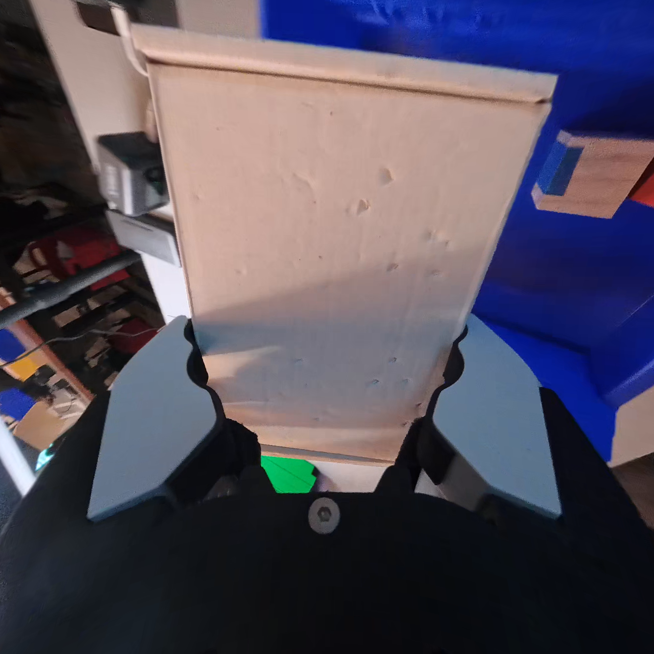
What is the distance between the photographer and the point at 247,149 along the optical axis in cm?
7.6

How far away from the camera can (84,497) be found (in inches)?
2.20

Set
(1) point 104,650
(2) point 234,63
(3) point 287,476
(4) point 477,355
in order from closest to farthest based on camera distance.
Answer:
(1) point 104,650 → (2) point 234,63 → (4) point 477,355 → (3) point 287,476

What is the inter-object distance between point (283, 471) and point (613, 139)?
81.6cm

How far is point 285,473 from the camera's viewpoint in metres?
0.739

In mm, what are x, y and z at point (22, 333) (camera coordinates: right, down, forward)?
(-1467, 34, 1322)

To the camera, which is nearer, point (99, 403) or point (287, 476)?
point (99, 403)

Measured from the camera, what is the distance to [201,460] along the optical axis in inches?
2.54

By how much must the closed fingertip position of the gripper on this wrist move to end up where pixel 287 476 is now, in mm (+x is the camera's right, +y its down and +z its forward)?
(-104, 412, 595)

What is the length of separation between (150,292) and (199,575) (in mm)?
2312

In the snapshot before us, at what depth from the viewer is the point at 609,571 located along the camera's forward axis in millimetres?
46

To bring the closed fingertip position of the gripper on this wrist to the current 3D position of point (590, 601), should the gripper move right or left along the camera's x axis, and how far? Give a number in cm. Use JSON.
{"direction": "right", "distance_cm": 4.2}

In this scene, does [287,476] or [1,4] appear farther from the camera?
[1,4]

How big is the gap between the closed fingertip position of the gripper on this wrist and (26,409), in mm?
2711

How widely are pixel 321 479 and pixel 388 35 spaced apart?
0.846 metres

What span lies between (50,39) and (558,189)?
0.515m

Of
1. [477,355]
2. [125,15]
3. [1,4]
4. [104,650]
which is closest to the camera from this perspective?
[104,650]

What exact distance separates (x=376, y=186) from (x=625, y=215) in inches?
8.68

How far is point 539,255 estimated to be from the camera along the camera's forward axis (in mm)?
222

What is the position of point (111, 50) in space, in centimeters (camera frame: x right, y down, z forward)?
(-21.6, -27.7, 27.6)

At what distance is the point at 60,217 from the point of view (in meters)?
1.087

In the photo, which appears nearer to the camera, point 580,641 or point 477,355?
point 580,641

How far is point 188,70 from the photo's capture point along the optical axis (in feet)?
0.221

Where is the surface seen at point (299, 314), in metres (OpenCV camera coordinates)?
(-0.010, -0.004, 0.102)

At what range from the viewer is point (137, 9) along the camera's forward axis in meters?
0.242

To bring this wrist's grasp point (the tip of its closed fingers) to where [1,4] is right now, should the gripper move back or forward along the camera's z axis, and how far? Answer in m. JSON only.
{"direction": "forward", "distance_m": 0.949}

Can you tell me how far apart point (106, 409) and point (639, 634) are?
0.371 ft
